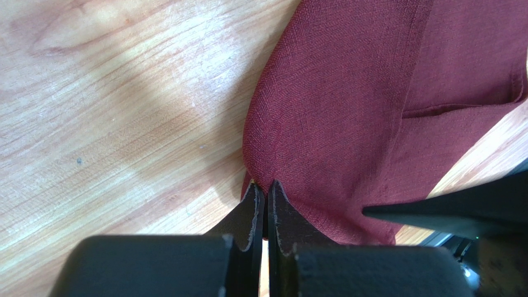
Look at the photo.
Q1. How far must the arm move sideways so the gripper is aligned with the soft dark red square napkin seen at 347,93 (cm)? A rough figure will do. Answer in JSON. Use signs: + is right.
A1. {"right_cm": 5}

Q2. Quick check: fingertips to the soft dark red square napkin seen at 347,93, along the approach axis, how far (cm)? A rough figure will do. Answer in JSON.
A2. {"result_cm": 6}

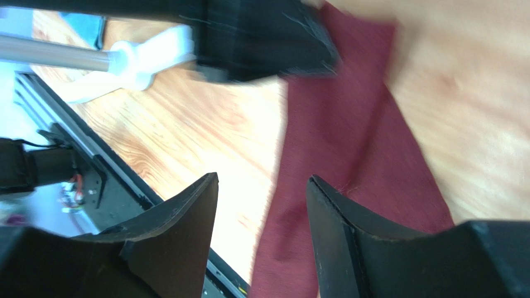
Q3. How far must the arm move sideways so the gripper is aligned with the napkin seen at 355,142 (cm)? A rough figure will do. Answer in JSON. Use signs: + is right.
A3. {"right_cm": 8}

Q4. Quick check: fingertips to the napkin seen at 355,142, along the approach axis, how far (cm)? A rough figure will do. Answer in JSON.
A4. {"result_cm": 6}

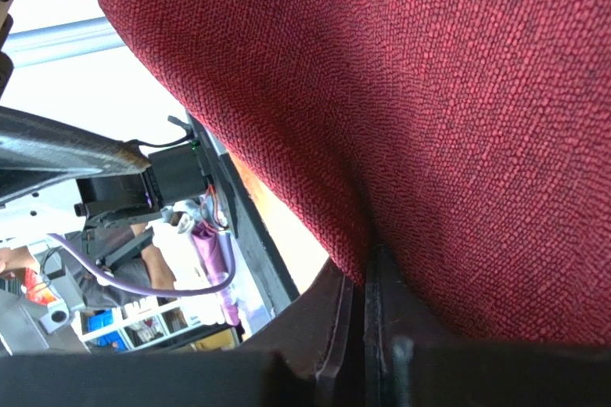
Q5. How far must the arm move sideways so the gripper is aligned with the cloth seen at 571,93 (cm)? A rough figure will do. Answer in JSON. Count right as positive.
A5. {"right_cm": 3}

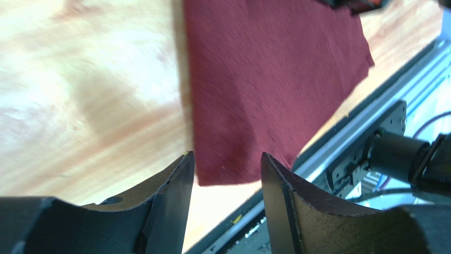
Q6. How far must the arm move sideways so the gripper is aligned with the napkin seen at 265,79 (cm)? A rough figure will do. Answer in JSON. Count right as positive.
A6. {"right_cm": 3}

